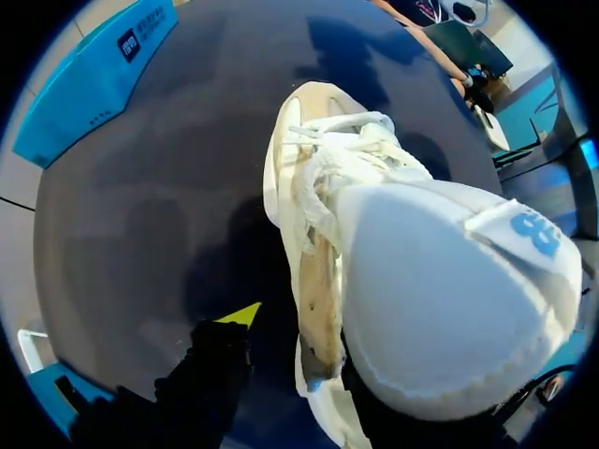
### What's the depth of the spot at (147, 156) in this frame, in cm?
16.0 cm

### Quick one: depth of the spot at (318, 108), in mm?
99 mm

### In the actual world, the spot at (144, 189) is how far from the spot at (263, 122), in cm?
14.2 cm

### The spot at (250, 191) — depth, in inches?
6.6 in

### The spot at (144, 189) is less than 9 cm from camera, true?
No

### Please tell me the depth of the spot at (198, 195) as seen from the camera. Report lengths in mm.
162 mm

